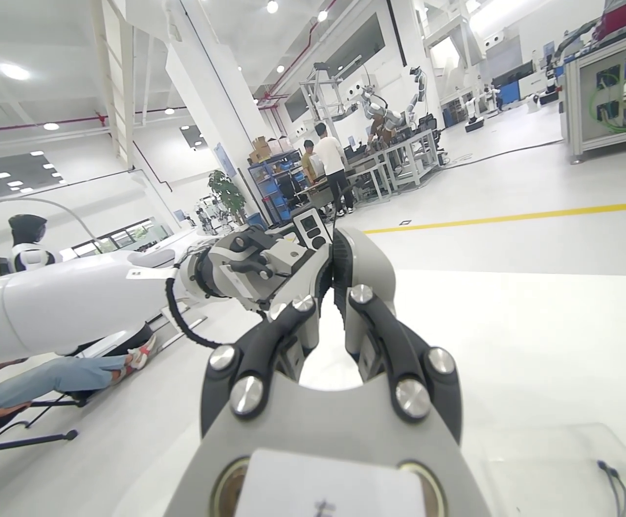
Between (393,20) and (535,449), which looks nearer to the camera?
(535,449)

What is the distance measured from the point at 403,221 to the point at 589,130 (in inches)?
72.45

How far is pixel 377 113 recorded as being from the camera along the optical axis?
3401 mm

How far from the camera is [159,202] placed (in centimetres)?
615.1

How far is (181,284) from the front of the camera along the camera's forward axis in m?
0.235

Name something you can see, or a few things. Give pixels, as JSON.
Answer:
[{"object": "thin black zip tie", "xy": [334, 215]}, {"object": "clear tray", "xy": [539, 461]}]

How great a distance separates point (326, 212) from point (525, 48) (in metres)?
5.567

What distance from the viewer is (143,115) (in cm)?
564.9

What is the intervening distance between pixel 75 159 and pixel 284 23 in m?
6.047

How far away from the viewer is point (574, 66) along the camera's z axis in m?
1.904

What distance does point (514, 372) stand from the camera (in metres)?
0.256

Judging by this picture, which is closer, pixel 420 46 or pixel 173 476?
pixel 173 476

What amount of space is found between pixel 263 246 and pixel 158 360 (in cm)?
268.9

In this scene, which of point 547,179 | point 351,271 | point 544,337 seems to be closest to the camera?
point 351,271

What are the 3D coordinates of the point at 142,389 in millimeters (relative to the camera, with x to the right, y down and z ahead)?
(-1523, 1185, 1752)

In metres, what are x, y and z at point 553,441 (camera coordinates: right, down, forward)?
(0.201, 0.180, 0.195)

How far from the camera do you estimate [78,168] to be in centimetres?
530.1

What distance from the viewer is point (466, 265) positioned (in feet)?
4.981
